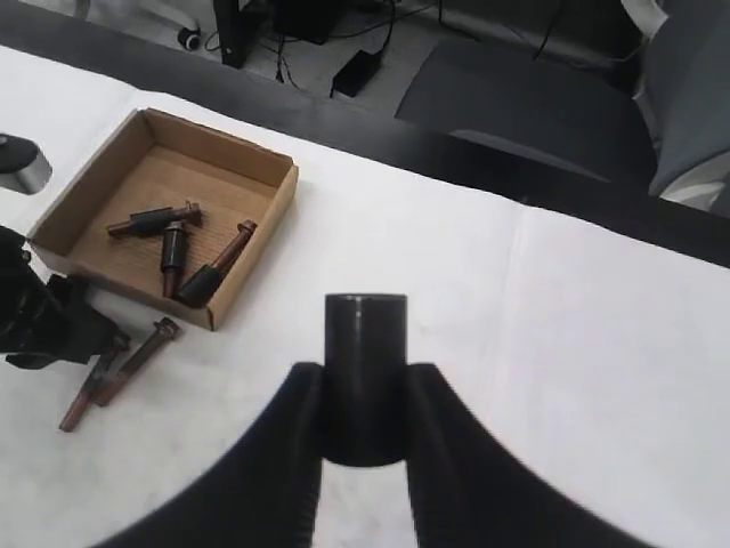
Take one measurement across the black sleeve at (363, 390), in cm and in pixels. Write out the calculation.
Physical size ≈ 3.4 cm
Edge pixels: (363, 293), (363, 466)
Size in the image = 466 - 293 = 173 px
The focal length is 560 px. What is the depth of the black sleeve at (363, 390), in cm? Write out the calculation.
Distance = focal length · physical size / size in the image = 560 · 3.4 / 173 = 11.0 cm
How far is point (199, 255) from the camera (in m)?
0.468
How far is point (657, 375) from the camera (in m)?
0.454
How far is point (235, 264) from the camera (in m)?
0.422
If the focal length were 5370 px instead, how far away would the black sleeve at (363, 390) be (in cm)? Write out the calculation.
Distance = focal length · physical size / size in the image = 5370 · 3.4 / 173 = 105.5 cm
